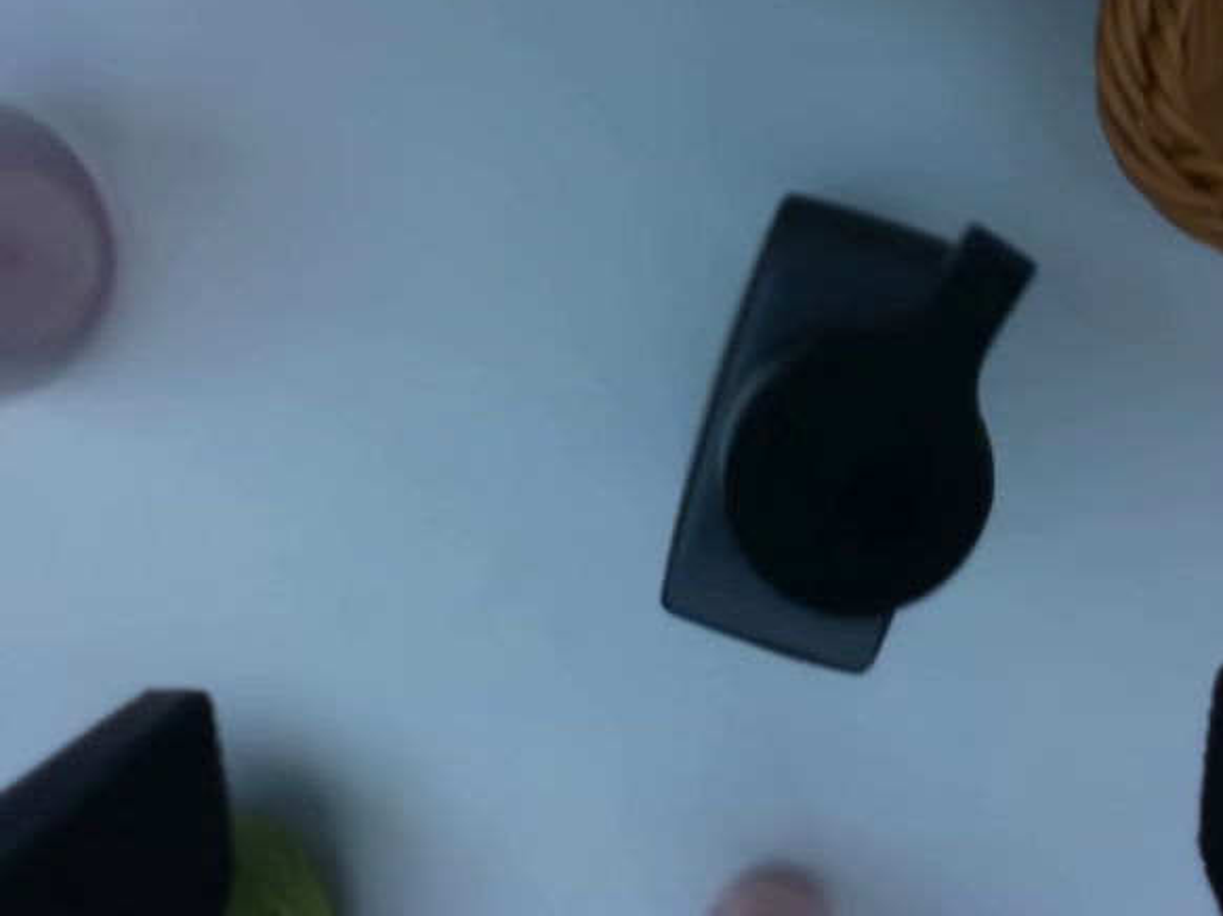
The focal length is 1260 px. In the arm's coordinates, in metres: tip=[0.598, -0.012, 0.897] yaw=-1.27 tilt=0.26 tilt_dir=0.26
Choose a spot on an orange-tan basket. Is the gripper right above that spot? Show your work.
Orange-tan basket: pixel (1221, 28)
Spot straight below the gripper: (683, 463)
Gap right in the picture ≈ 0.098 m
Gap up in the picture ≈ 0.087 m
Picture right, in the arm's axes = (cos(yaw), sin(yaw)) = (cos(-1.27), sin(-1.27)) = (0.296, -0.955)
Picture up, in the arm's axes = (-sin(yaw), cos(yaw)) = (0.955, 0.296)
Move = gap right · picture right + gap up · picture up = 0.098 · (0.296, -0.955) + 0.087 · (0.955, 0.296) = (0.112, -0.068) m
Target = tip + move = (0.598, -0.012) + (0.112, -0.068) = (0.710, -0.080) m
Distance to move = √(0.112² + (-0.068)²) = 0.131 m
Lined up (within 0.02 m)? 0.131 ≥ 0.02, so no
